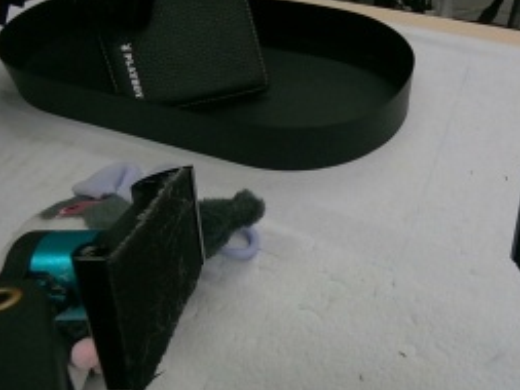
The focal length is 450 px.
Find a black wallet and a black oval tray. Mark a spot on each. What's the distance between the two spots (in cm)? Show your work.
Black wallet: pixel (186, 62), depth ≈ 28.2 cm
Black oval tray: pixel (329, 109), depth ≈ 29.0 cm
Offset across the image ≈ 9.6 cm
Depth offset = 29.0 − 28.2 = 0.8 cm
Total distance = √(offset across the image² + depth offset²) = √(9.6² + 0.8²) = 9.6 cm
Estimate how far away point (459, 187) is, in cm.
24.2
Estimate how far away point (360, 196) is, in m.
0.239
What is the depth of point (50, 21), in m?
0.348
